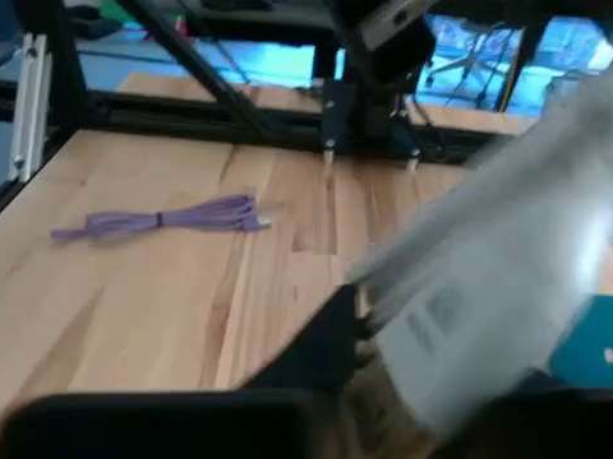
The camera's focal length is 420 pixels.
Q1. How far from the camera would you say the spot at [83, 191] is?
a. 0.235 meters
b. 0.432 meters
A1. b.

Q2. Please compare the spot at [79, 288] and the spot at [165, 161] and say which is nearer to the camera.
a. the spot at [165, 161]
b. the spot at [79, 288]
A2. b.

Q3. Is the spot at [609, 80] more remote from the camera than the spot at [438, 74]?
a. No
b. Yes
A3. a.

